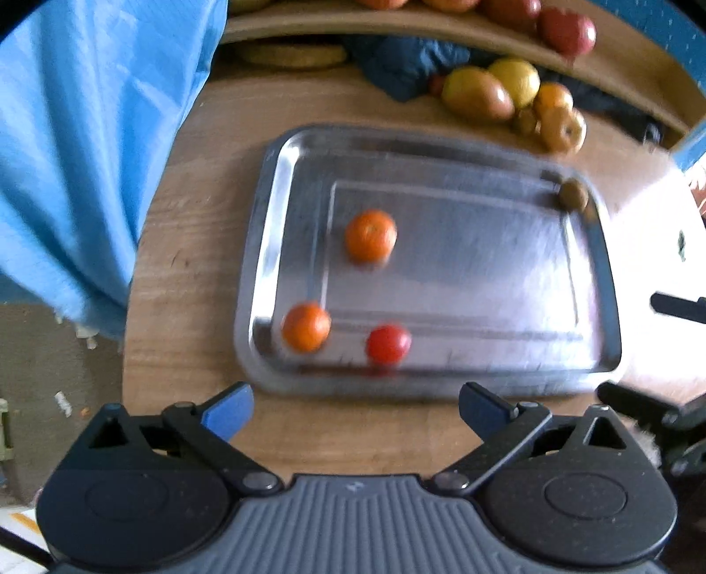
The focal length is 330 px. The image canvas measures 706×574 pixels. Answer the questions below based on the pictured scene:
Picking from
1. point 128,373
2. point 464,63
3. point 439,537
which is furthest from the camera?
point 464,63

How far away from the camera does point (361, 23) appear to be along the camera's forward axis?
0.212m

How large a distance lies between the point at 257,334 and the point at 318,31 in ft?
0.878

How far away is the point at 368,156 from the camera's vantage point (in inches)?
9.49

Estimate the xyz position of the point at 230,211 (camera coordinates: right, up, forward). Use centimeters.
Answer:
(-9.4, 7.0, 22.6)

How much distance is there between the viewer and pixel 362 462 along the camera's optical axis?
0.618 feet

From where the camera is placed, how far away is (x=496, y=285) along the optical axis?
22.2 cm

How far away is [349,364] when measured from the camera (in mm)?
203

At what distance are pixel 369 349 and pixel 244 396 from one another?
0.306ft

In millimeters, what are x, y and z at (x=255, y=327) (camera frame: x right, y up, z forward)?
(-62, -14, 195)

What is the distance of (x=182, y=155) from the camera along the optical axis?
238 millimetres

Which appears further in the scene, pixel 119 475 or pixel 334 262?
pixel 334 262

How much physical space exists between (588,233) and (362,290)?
0.216 m

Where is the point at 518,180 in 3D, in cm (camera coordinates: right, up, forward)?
(14.1, 10.8, 24.5)

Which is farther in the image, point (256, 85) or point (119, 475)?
point (256, 85)

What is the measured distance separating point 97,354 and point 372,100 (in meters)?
1.115

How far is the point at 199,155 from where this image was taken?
0.239m

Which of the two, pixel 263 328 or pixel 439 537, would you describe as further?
pixel 263 328

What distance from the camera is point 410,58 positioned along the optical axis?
23.7cm

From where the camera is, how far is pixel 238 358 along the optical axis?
18.7 cm

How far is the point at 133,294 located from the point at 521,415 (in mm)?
252

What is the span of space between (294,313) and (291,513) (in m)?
0.144

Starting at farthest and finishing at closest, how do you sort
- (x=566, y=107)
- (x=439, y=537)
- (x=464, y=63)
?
(x=464, y=63) → (x=566, y=107) → (x=439, y=537)
